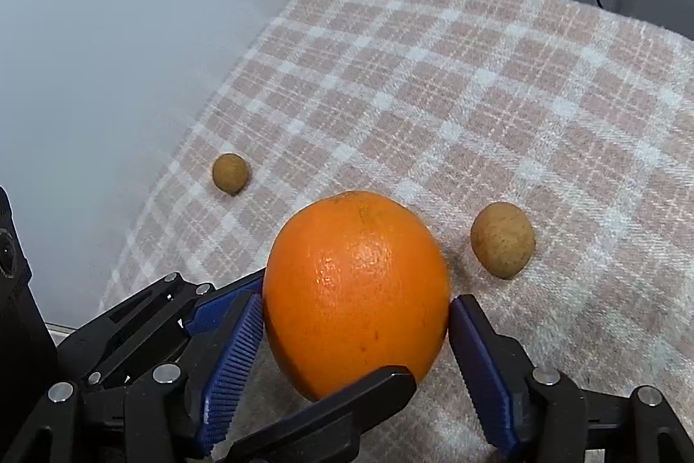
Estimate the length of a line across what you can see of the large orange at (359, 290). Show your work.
Actual size ≈ 5.8 cm
Edges: (263, 307), (448, 275)
Size in the image = √((448 - 263)² + (307 - 275)²) = 188 px
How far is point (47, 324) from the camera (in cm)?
28.4
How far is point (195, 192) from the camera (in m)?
0.275
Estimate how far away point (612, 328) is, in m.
0.125
